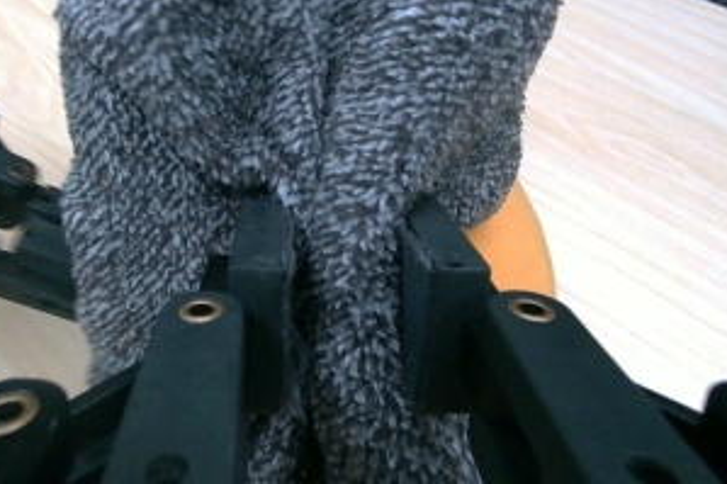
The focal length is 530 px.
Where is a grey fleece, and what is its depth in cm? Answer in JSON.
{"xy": [310, 57], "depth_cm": 8.7}
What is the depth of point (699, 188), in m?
0.269
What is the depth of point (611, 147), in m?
0.285
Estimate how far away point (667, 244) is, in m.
0.250
